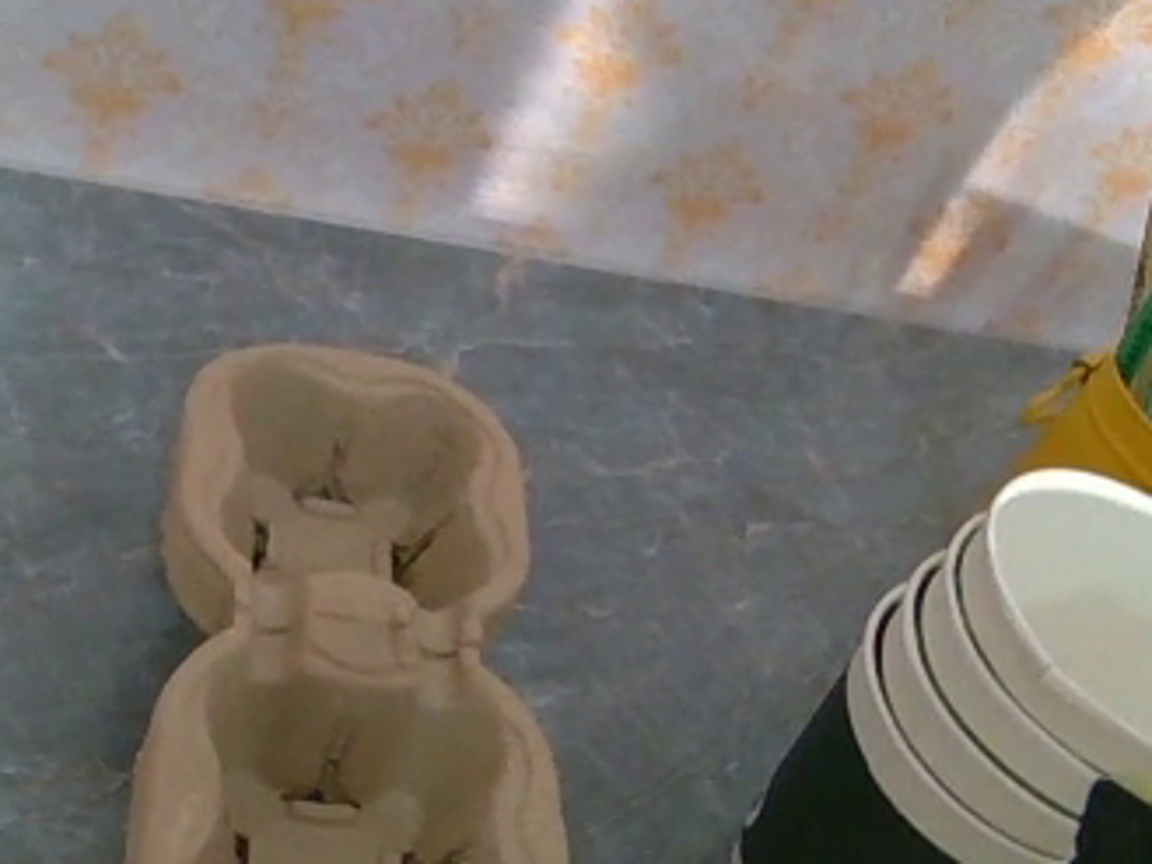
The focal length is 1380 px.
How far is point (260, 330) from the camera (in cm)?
55.2
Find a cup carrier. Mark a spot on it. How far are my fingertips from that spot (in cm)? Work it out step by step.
Where the fingertips would meet: at (389, 851), depth ≈ 9.4 cm
Cup carrier: at (337, 708), depth ≈ 36.6 cm
Forward = object depth − fingertip depth = 36.6 − 9.4 = 27.2 cm
Right of the fingertips ≈ -1.0 cm
Down from the fingertips ≈ 6.3 cm
Total distance = √(forward² + right² + down²) = √(27.2² + (-1.0)² + 6.3²) = 27.9 cm
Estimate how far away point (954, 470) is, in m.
0.617
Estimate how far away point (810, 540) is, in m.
0.555
